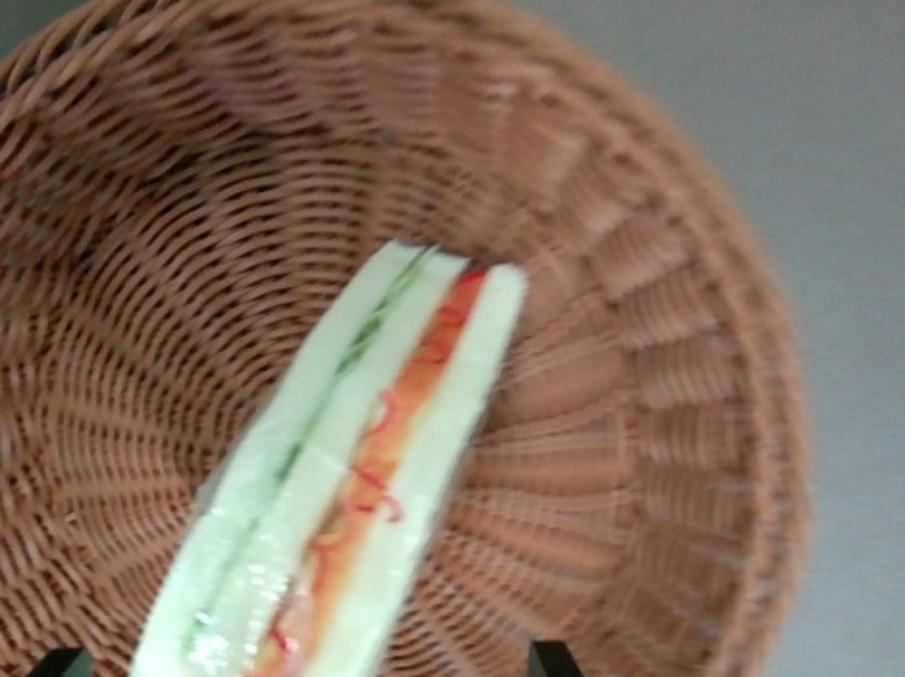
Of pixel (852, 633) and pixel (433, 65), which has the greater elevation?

pixel (433, 65)

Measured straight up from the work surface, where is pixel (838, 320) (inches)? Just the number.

0.0

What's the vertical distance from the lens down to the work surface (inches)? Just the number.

10.4

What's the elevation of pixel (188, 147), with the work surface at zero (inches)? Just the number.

0.9

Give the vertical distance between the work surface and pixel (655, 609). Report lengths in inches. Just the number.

1.3

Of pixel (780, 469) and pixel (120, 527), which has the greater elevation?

pixel (780, 469)

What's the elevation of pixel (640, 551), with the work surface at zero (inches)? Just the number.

0.8

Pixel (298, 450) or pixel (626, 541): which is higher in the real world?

pixel (298, 450)

